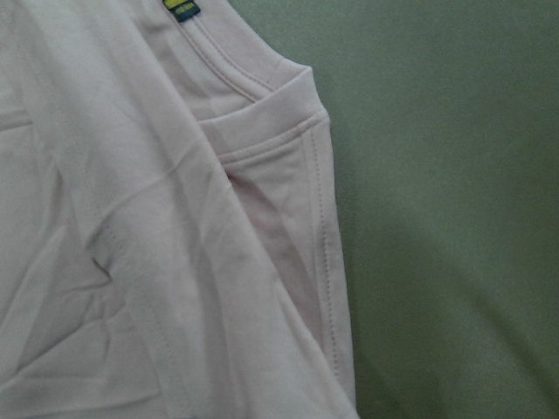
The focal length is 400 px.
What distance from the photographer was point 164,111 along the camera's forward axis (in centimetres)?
16.3

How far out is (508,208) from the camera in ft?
0.52

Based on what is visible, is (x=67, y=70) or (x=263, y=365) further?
(x=67, y=70)

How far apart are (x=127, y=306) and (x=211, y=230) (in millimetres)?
45

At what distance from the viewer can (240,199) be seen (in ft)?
0.54

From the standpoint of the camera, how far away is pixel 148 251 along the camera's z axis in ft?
0.50

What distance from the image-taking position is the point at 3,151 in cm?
17.1

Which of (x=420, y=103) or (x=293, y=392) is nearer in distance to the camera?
(x=293, y=392)

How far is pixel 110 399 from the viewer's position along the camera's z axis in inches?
6.11

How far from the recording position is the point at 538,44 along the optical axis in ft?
0.54

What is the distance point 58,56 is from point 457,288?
19.1cm

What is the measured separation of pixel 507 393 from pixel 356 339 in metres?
0.06

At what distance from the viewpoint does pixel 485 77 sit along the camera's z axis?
6.51 inches

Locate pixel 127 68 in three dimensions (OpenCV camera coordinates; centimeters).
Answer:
(-6.4, -5.9, 17.0)

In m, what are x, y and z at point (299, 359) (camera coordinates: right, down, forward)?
(0.007, 0.055, 0.147)

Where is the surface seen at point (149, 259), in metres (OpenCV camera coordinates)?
(-0.050, 0.020, 0.153)

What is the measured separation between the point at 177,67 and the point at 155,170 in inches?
1.91

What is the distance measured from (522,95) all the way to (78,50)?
18.7 centimetres

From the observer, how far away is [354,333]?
15.6 centimetres

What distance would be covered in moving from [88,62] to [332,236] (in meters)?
0.13
